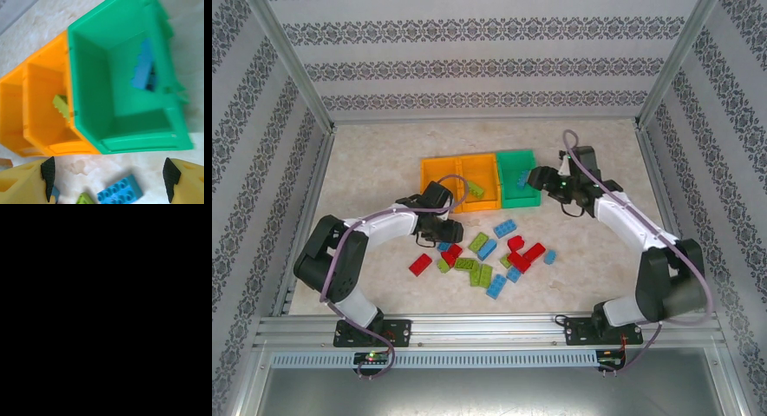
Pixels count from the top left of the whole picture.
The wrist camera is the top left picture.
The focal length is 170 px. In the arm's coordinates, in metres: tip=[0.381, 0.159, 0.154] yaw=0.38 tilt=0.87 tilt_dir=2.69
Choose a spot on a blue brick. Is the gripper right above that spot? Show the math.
Blue brick: at (120, 191)
Going straight down, the gripper lands at: (172, 147)
Gap right in the image ≈ -0.079 m
Gap up in the image ≈ -0.065 m
Image right, in the arm's axes = (cos(yaw), sin(yaw)) = (cos(0.38), sin(0.38)) = (0.929, 0.371)
Image up, in the arm's axes = (-sin(yaw), cos(yaw)) = (-0.371, 0.929)
Move = gap right · image right + gap up · image up = -0.079 · (0.929, 0.371) + (-0.065) · (-0.371, 0.929) = (-0.049, -0.090) m
New position = tip + move = (0.381, 0.159) + (-0.049, -0.090) = (0.332, 0.069) m
Distance to move = √((-0.049)² + (-0.090)²) = 0.102 m
Lined up (within 0.02 m)? 0.102 ≥ 0.02, so no
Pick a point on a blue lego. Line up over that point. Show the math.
Blue lego: at (143, 65)
Going straight down, the gripper lands at: (172, 147)
Gap right in the image ≈ -0.027 m
Gap up in the image ≈ 0.098 m
Image right, in the arm's axes = (cos(yaw), sin(yaw)) = (cos(0.38), sin(0.38)) = (0.929, 0.371)
Image up, in the arm's axes = (-sin(yaw), cos(yaw)) = (-0.371, 0.929)
Move = gap right · image right + gap up · image up = -0.027 · (0.929, 0.371) + 0.098 · (-0.371, 0.929) = (-0.061, 0.081) m
New position = tip + move = (0.381, 0.159) + (-0.061, 0.081) = (0.320, 0.240) m
Distance to move = √((-0.061)² + 0.081²) = 0.101 m
Lined up already (within 0.02 m)? 0.101 ≥ 0.02, so no
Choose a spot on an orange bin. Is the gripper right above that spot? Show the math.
Orange bin: at (44, 98)
Going straight down, the gripper lands at: (172, 147)
Gap right in the image ≈ -0.217 m
Gap up in the image ≈ 0.078 m
Image right, in the arm's axes = (cos(yaw), sin(yaw)) = (cos(0.38), sin(0.38)) = (0.929, 0.371)
Image up, in the arm's axes = (-sin(yaw), cos(yaw)) = (-0.371, 0.929)
Move = gap right · image right + gap up · image up = -0.217 · (0.929, 0.371) + 0.078 · (-0.371, 0.929) = (-0.231, -0.008) m
New position = tip + move = (0.381, 0.159) + (-0.231, -0.008) = (0.150, 0.151) m
Distance to move = √((-0.231)² + (-0.008)²) = 0.231 m
Lined up (within 0.02 m)? 0.231 ≥ 0.02, so no
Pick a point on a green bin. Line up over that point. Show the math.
Green bin: at (111, 81)
Going straight down, the gripper lands at: (172, 147)
Gap right in the image ≈ -0.097 m
Gap up in the image ≈ 0.097 m
Image right, in the arm's axes = (cos(yaw), sin(yaw)) = (cos(0.38), sin(0.38)) = (0.929, 0.371)
Image up, in the arm's axes = (-sin(yaw), cos(yaw)) = (-0.371, 0.929)
Move = gap right · image right + gap up · image up = -0.097 · (0.929, 0.371) + 0.097 · (-0.371, 0.929) = (-0.126, 0.054) m
New position = tip + move = (0.381, 0.159) + (-0.126, 0.054) = (0.255, 0.213) m
Distance to move = √((-0.126)² + 0.054²) = 0.137 m
Lined up already (within 0.02 m)? 0.137 ≥ 0.02, so no
